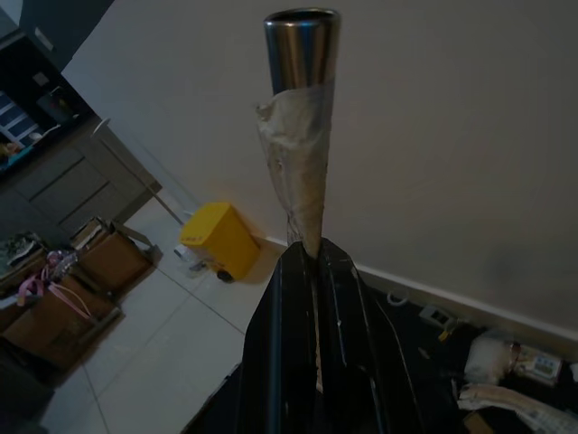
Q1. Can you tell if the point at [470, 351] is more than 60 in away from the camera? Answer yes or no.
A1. no

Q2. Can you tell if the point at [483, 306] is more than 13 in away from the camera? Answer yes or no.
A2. yes

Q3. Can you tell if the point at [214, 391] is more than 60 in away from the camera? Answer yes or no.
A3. no

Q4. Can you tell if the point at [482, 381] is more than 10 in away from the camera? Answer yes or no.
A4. yes

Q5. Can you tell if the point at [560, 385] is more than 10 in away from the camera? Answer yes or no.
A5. yes

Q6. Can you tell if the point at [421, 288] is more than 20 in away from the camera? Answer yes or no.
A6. yes

